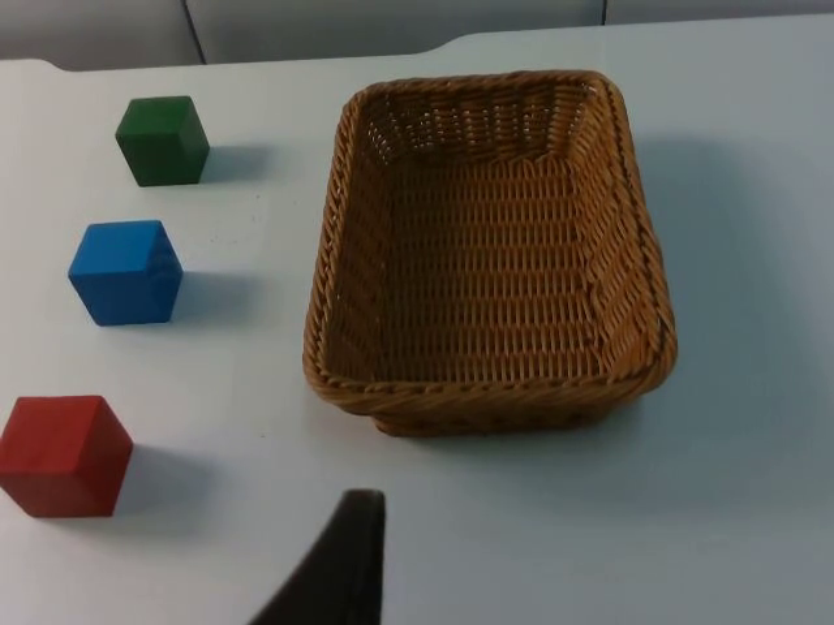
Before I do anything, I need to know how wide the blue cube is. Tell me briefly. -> 7.8 cm, roughly.
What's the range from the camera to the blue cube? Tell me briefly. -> Looks like 50.7 cm.
